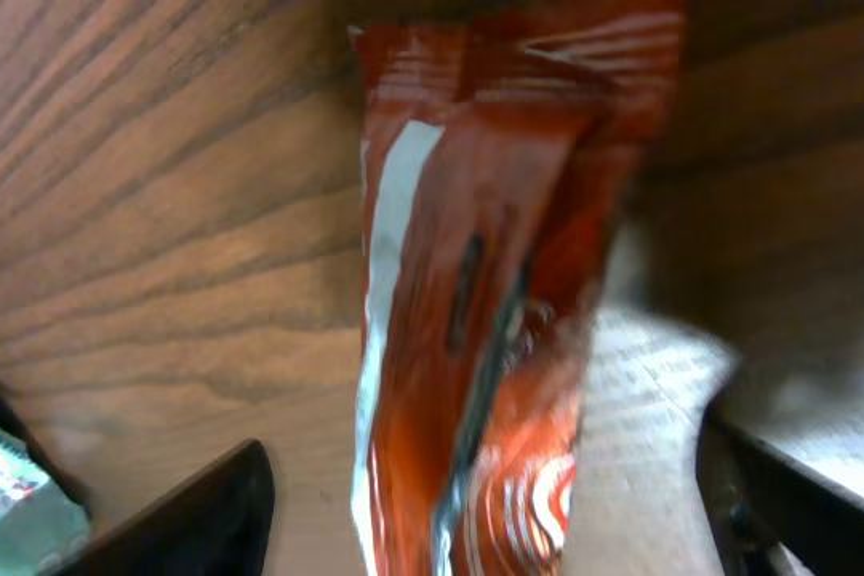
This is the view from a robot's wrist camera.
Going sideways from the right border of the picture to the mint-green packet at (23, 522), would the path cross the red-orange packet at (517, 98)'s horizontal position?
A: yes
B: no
A

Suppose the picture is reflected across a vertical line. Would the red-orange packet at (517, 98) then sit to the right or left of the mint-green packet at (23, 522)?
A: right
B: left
B

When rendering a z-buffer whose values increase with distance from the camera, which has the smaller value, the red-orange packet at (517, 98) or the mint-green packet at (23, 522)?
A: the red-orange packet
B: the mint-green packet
A

